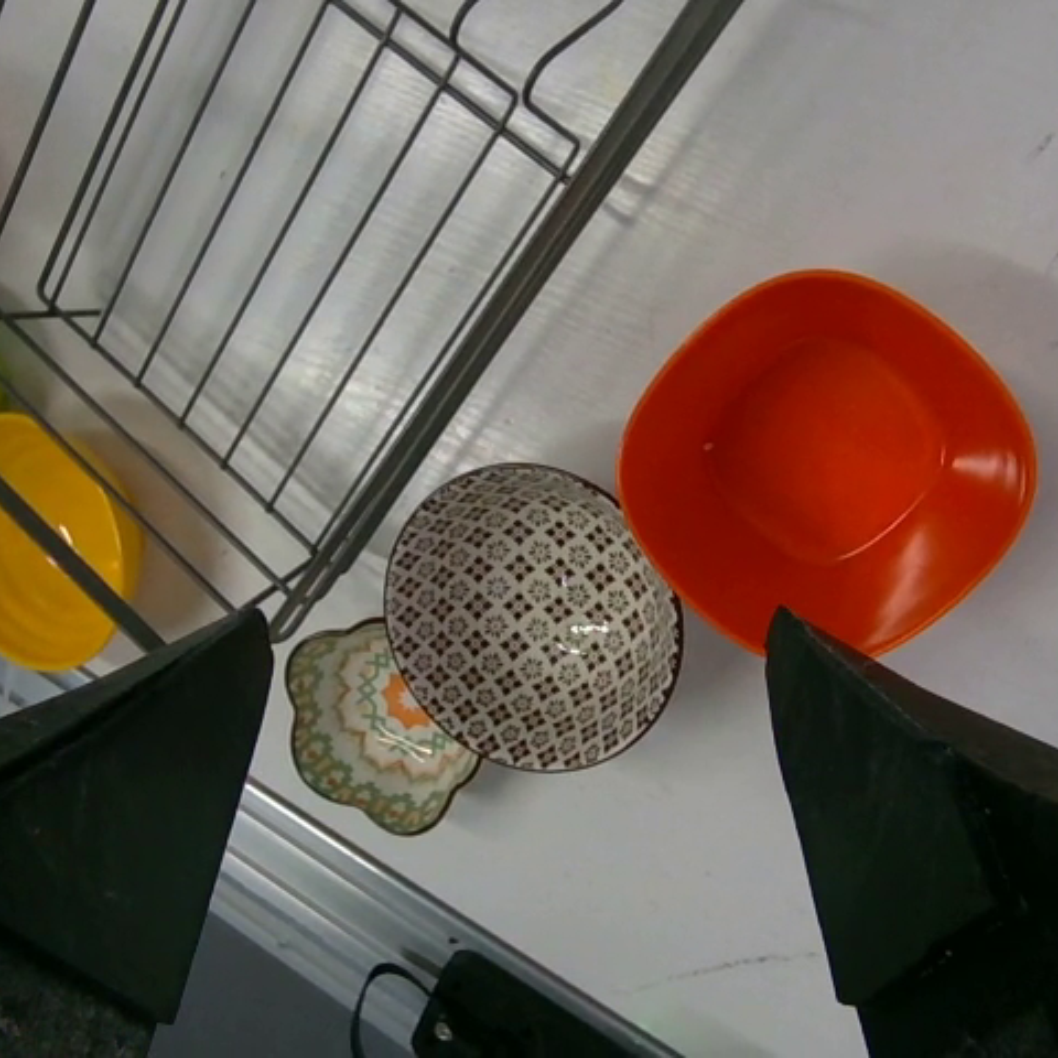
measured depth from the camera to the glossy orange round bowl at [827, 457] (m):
0.32
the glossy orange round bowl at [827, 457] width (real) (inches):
4
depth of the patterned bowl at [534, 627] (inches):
14
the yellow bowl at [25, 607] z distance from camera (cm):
45
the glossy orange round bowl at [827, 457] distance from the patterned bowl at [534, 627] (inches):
5
